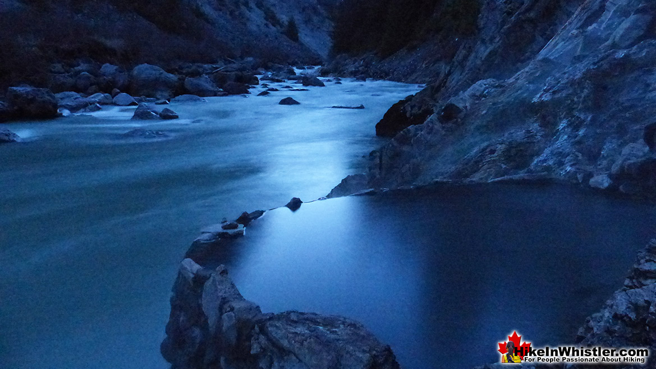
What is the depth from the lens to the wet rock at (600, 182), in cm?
391.6
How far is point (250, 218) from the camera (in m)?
4.500
